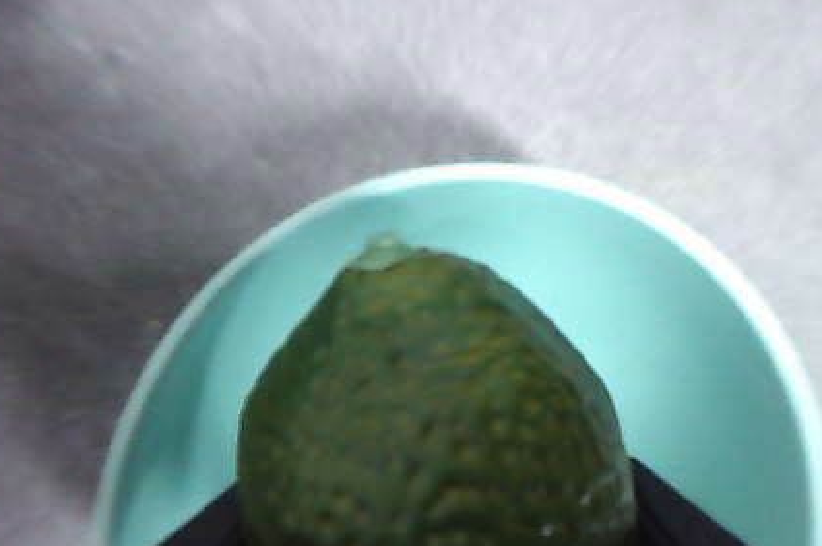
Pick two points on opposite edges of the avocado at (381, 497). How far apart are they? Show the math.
True span ~ 4.6 cm
Opposite edges: (242, 511), (630, 474)
Span in the image = sqrt((630 - 242)**2 + (511 - 474)**2) = 390 px
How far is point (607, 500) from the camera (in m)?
0.099
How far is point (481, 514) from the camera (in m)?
0.091
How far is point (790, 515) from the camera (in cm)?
15.6
